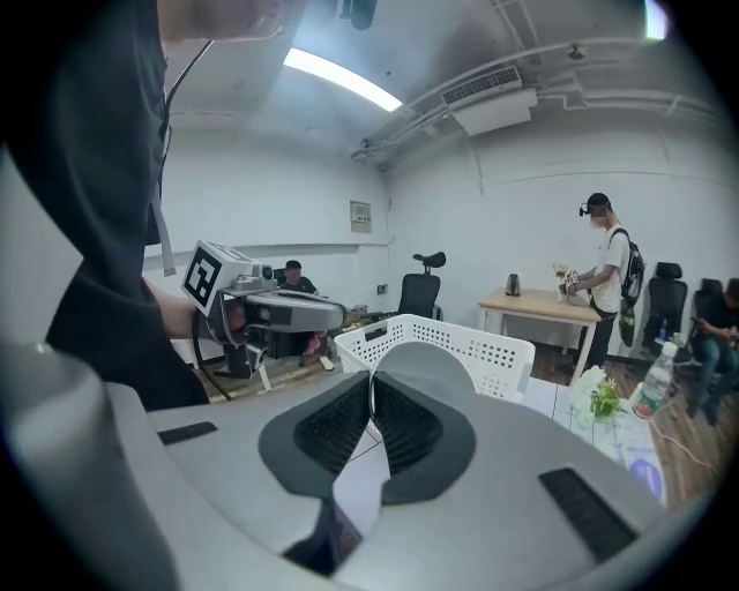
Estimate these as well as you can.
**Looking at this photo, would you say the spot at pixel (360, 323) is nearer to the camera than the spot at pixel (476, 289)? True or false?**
False

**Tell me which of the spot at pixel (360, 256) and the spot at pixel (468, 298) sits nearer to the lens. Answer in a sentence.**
Looking at the spot at pixel (360, 256) and the spot at pixel (468, 298), what sits nearer the lens is the spot at pixel (468, 298).

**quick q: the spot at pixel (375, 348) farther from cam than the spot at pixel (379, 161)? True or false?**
False

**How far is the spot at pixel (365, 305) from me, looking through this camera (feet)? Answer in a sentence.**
Relative to the camera, the spot at pixel (365, 305) sits at a depth of 10.6 ft.

